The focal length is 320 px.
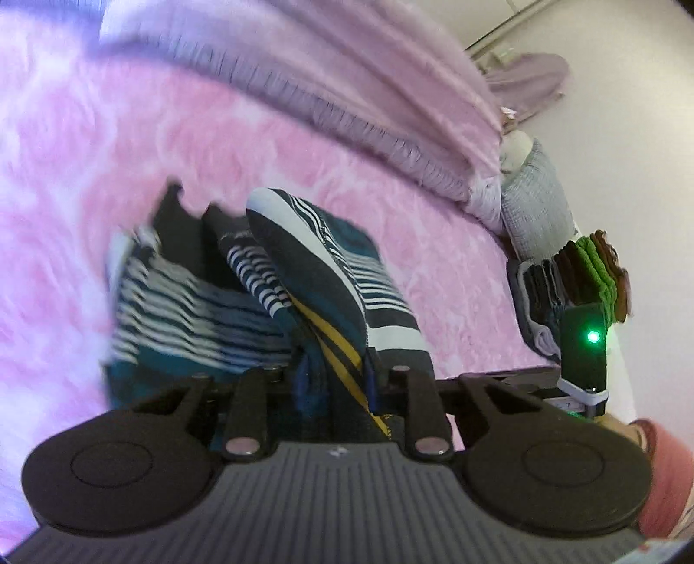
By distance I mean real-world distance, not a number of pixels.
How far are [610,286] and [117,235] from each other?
97.1 centimetres

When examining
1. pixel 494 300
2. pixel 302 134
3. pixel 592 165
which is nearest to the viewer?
pixel 302 134

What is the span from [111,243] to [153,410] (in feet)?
0.615

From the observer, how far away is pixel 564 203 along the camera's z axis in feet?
2.961

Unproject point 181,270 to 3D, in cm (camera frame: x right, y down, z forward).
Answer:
(-10.7, -0.6, 20.3)

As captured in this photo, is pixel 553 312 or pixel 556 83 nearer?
pixel 553 312

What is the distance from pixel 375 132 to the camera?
496 millimetres

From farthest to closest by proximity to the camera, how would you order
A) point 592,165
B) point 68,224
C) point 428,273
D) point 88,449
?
point 592,165
point 428,273
point 68,224
point 88,449

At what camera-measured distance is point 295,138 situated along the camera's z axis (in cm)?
42.2

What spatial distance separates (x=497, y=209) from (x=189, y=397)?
0.915 metres

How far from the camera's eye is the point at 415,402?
7.9 cm

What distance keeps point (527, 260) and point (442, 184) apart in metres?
0.471

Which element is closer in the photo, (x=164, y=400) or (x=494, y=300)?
(x=164, y=400)

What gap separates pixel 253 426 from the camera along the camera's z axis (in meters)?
0.067

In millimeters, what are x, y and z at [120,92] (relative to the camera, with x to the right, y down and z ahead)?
(-237, -203, 245)

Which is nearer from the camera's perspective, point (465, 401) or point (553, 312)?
point (465, 401)

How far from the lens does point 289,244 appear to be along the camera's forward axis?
14.4 centimetres

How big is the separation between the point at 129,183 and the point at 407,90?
0.415m

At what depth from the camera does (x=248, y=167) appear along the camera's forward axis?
336mm

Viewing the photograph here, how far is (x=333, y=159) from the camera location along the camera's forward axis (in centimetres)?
46.5

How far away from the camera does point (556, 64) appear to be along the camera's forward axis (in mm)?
1264

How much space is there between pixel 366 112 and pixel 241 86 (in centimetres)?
19.7

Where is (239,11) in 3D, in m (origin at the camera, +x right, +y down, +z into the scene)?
(-0.120, -0.325, 0.276)
